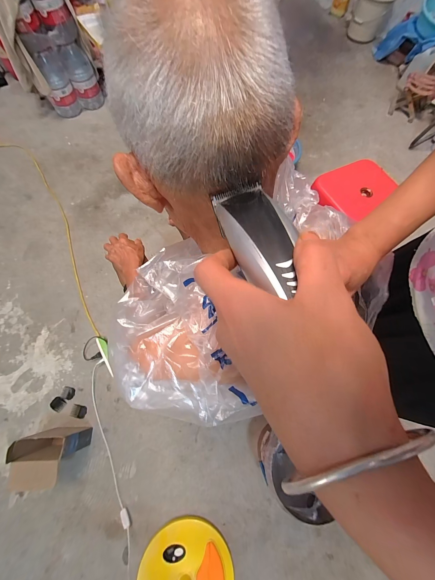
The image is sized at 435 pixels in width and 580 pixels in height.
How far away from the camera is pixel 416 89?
5.648ft

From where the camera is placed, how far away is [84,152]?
148.1cm

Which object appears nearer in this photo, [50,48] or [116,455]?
[116,455]

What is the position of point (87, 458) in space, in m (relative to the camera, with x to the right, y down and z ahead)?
(-0.489, 0.635, 0.875)

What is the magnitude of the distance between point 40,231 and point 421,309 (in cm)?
158.6

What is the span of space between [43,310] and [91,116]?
1.41 meters

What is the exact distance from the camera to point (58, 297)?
112.7 centimetres

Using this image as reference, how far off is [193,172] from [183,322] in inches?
6.02

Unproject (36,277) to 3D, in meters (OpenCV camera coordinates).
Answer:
(-0.931, -0.064, 1.196)

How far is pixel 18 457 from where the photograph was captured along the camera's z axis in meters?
0.75

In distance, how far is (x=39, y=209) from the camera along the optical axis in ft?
4.24

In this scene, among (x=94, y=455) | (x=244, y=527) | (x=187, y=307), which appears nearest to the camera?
(x=187, y=307)

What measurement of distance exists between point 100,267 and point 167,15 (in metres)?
1.20

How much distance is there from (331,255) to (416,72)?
267.7 cm

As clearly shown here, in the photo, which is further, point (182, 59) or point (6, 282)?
point (6, 282)

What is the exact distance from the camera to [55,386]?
0.99m

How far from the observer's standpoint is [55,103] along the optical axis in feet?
5.08

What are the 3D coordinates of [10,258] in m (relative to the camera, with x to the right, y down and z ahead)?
(-1.080, -0.162, 1.218)

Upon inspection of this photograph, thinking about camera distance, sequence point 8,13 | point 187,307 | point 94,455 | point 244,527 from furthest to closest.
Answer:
point 8,13 → point 94,455 → point 244,527 → point 187,307

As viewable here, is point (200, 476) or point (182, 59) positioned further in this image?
point (200, 476)

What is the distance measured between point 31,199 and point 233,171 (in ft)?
5.27

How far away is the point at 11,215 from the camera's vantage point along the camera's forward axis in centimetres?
128.3

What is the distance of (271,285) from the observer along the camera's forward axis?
0.447 feet
